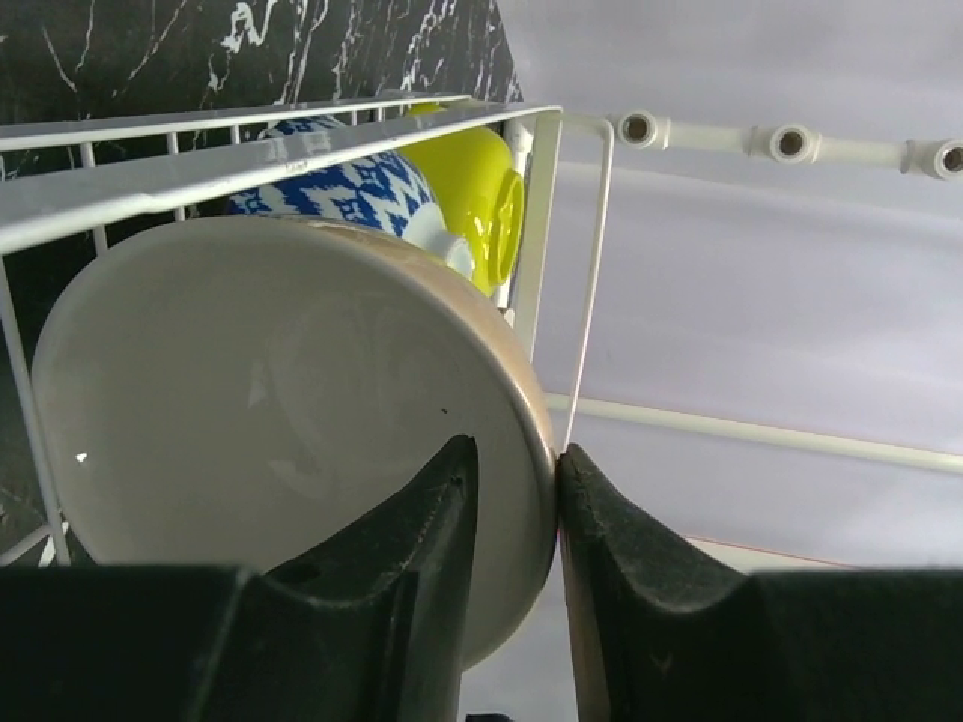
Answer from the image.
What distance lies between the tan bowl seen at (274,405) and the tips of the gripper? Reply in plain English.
Estimated at 0.066 m.
